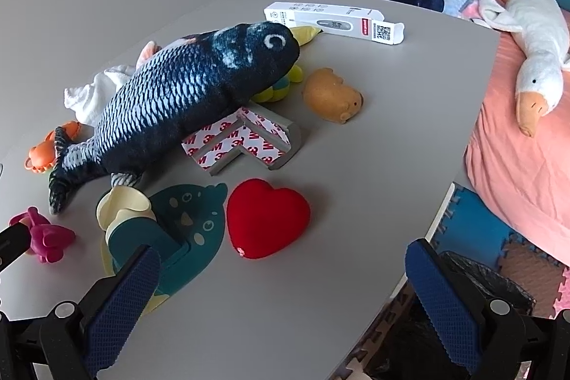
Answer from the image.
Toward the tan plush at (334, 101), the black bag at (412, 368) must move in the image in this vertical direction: up.
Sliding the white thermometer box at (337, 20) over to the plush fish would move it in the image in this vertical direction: down.
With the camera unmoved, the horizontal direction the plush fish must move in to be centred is right.
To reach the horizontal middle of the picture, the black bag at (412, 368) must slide left.
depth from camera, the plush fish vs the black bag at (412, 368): closer
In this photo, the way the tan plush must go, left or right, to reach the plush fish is left.
